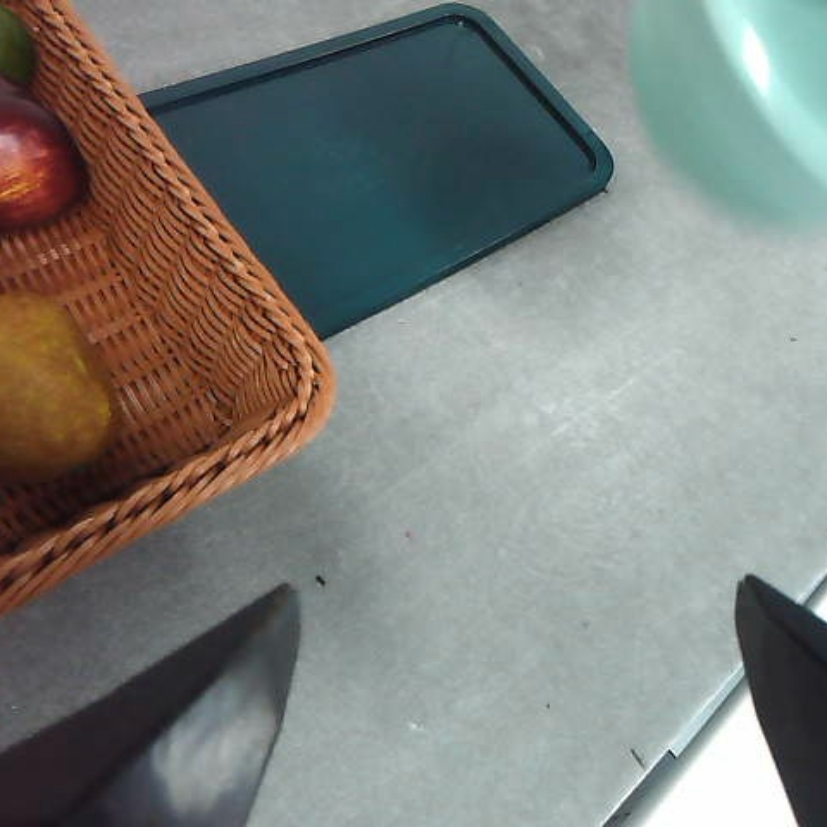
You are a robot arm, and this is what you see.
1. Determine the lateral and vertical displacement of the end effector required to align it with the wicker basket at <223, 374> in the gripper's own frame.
left by 13.0 cm; down by 3.2 cm
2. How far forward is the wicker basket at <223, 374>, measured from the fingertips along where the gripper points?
21.9 cm
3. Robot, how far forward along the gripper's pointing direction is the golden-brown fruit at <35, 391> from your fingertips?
15.9 cm
